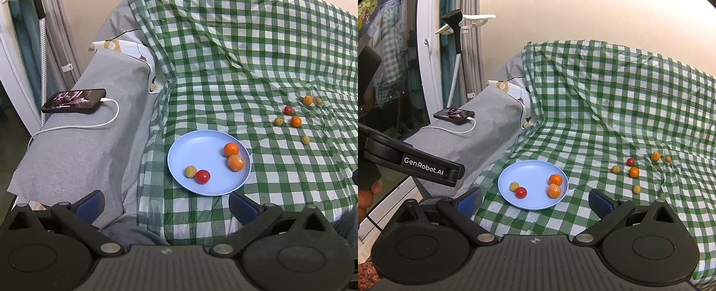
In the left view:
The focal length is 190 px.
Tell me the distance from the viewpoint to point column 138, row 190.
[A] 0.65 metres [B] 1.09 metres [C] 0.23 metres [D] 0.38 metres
[D]
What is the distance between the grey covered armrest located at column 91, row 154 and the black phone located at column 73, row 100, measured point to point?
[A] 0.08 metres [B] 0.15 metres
[B]
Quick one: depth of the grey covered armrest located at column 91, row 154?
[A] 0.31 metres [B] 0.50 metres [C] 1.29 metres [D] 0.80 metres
[A]
